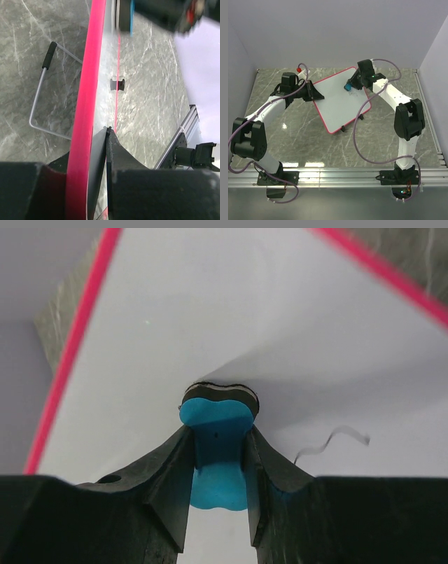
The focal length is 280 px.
<question>Nearer to camera: the spot at pixel (x=378, y=244), or the small blue eraser seen at (x=217, y=452)?</question>
<answer>The small blue eraser seen at (x=217, y=452).</answer>
<question>Nearer to camera: the spot at pixel (x=246, y=401), or the spot at pixel (x=355, y=495)?</question>
<answer>The spot at pixel (x=355, y=495).</answer>
<question>Nearer to camera: the spot at pixel (x=196, y=405), or the spot at pixel (x=57, y=325)?</question>
<answer>The spot at pixel (x=196, y=405).</answer>
<question>Is the spot at pixel (x=221, y=437) nearer than 8.1 cm to the camera or not? Reply YES or NO.</question>
<answer>NO</answer>
